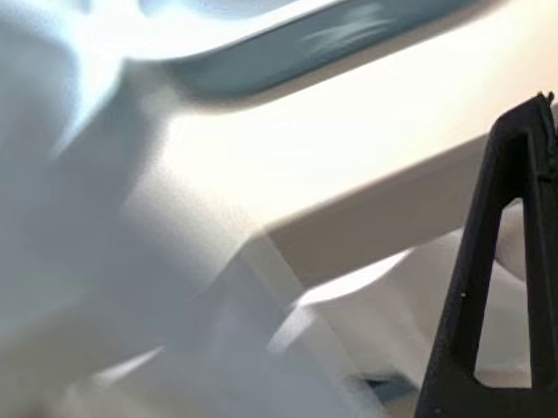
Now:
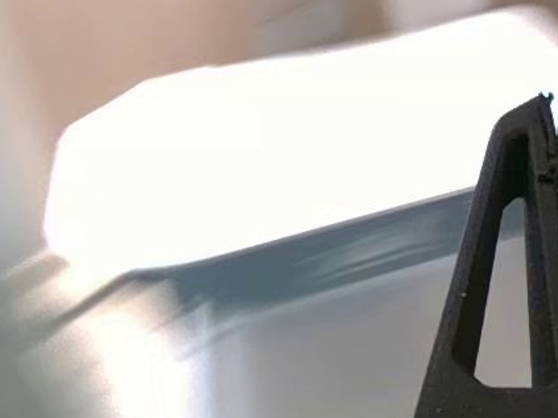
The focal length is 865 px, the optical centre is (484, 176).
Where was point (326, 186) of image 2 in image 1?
out of view
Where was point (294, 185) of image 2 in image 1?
out of view
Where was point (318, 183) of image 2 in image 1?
out of view
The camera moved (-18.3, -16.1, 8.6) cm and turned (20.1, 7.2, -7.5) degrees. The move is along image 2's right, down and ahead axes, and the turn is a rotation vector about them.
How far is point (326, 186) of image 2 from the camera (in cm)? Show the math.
In image 1: out of view, so can't triangulate
Estimated depth ≈ 53.0 cm
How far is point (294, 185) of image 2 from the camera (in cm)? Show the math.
In image 1: out of view, so can't triangulate
Estimated depth ≈ 53.6 cm
